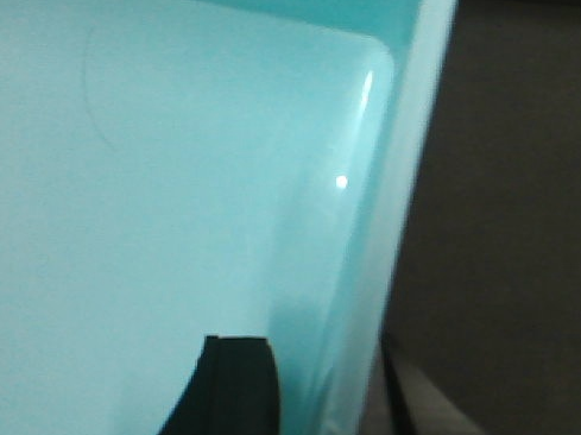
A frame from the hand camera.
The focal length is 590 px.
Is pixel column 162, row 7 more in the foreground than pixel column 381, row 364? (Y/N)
N
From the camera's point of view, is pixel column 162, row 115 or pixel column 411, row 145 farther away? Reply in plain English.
Farther: pixel column 162, row 115
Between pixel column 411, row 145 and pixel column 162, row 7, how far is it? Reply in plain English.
Estimated: 11.1 cm.
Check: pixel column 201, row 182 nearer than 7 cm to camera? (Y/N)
N
